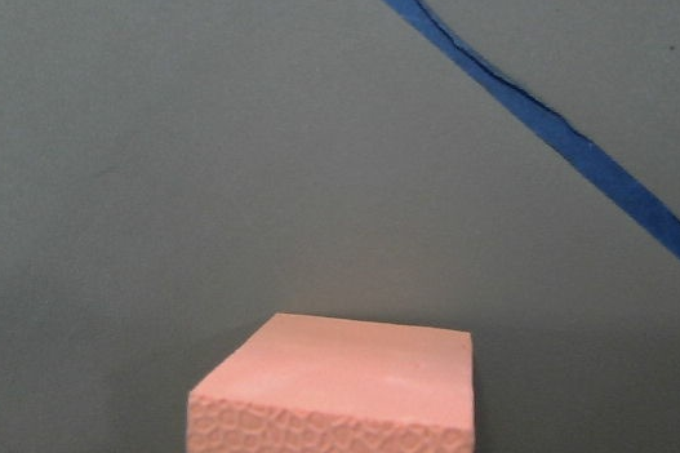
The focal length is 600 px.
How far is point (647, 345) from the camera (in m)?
0.184
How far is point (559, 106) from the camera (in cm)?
18.7
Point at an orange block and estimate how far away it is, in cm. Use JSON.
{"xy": [321, 395], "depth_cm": 12.9}
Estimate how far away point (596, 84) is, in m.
0.186
